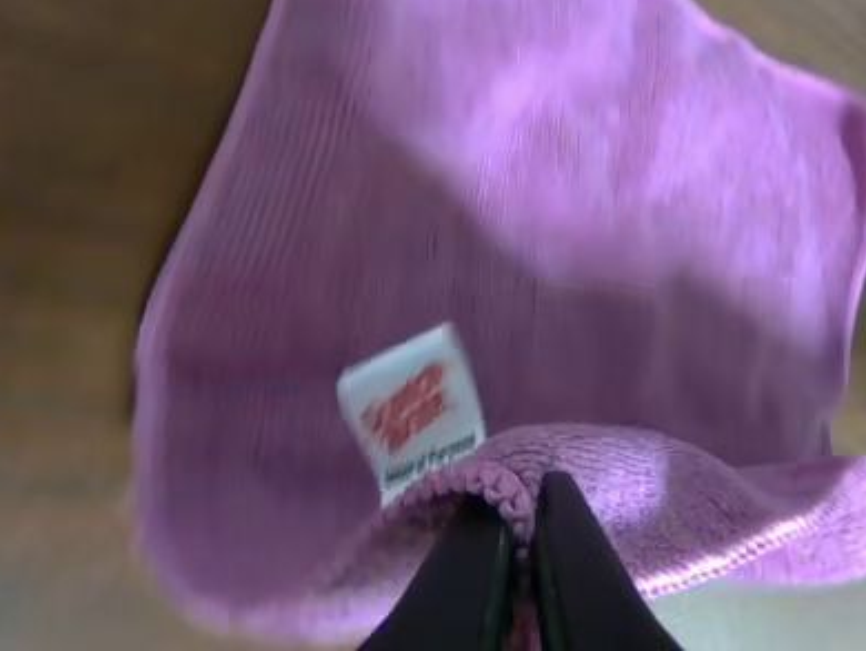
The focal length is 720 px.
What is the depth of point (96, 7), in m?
0.137
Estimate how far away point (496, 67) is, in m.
0.200
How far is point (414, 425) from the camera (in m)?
0.176
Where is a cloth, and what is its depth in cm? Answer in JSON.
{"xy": [525, 163], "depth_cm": 20.9}
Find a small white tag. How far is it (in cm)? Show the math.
Position in the image: (407, 394)
Edges: (359, 439), (474, 387)
Size in pixels = √((474 − 359)² + (439 − 387)²) = 126 px
True size ≈ 3.2 cm
Distance = focal length × true size / size in pixels = 720 × 3.2 / 126 = 18.3 cm
